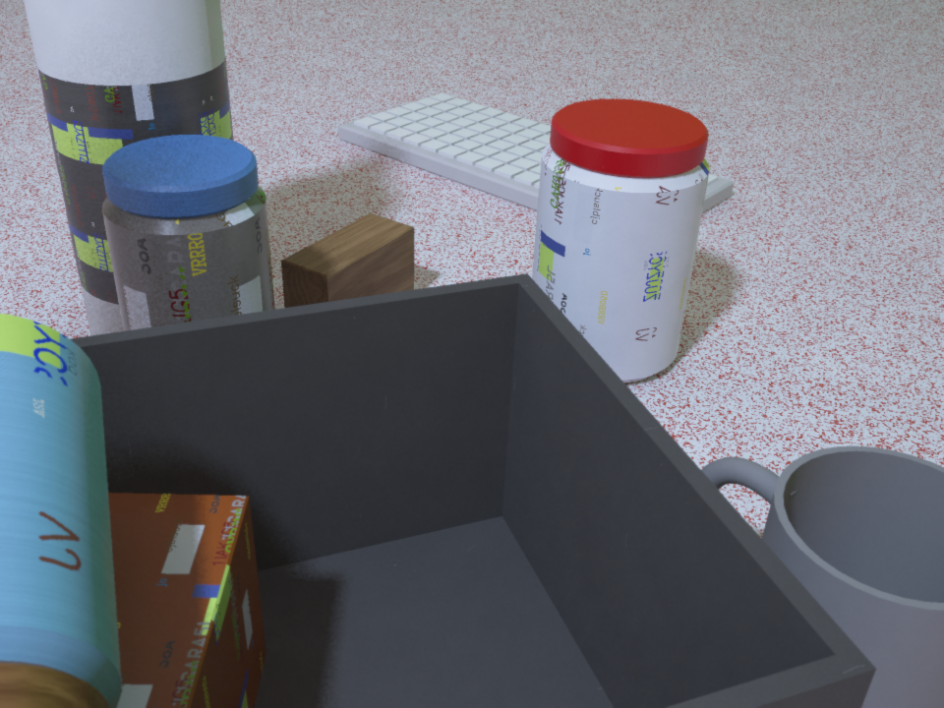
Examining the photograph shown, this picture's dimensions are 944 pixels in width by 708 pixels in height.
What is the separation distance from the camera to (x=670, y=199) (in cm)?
47.2

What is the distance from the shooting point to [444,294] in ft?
1.188

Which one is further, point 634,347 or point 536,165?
point 536,165

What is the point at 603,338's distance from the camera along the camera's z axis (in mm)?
511

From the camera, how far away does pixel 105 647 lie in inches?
8.50

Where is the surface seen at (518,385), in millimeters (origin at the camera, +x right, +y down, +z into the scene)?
(19, 13, 389)

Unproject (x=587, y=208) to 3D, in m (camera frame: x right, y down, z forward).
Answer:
(0.056, -0.071, 0.477)

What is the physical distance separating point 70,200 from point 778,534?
369 mm

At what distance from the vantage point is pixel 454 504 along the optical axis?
1.378ft

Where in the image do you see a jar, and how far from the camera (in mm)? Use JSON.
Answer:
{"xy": [621, 226], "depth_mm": 476}

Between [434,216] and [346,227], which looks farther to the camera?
[434,216]

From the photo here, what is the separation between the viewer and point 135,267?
16.76 inches

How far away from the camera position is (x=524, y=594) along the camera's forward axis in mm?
395

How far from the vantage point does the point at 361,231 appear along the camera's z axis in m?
0.567

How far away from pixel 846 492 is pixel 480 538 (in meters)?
0.150

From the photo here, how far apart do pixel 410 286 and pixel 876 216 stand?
37.6 centimetres

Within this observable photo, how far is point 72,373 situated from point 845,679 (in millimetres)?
210
